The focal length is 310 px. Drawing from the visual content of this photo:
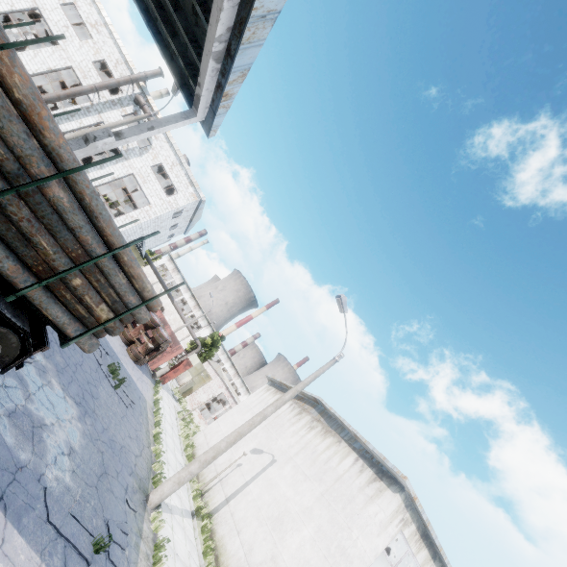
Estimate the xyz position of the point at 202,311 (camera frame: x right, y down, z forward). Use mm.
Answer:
(-17699, 6237, 68051)

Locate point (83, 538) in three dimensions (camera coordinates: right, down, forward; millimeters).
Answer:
(-4096, 5233, 6441)

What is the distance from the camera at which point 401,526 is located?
12.5m

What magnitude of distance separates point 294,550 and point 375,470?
182 inches

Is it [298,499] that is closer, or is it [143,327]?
[298,499]

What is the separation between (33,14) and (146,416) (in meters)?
50.8

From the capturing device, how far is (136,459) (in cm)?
1194

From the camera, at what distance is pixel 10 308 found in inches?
223

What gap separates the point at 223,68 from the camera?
8403 millimetres

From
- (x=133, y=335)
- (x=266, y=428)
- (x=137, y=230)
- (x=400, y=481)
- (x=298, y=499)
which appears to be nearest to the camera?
(x=400, y=481)

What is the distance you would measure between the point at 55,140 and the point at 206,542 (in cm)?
1610

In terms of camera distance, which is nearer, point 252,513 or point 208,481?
point 252,513

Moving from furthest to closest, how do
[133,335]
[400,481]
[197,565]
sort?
[133,335]
[400,481]
[197,565]

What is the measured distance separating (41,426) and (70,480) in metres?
1.42

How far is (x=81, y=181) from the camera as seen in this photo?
15.8ft

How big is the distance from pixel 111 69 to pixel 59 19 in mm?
4642

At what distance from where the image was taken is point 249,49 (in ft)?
24.9

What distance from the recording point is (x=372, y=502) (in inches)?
497

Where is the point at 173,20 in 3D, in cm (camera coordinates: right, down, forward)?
(-340, -815, 966)

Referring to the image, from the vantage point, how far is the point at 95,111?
25.5 meters

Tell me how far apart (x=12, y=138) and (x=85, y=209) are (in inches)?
49.5

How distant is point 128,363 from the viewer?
2026 centimetres

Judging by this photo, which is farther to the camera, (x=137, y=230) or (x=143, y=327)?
(x=137, y=230)
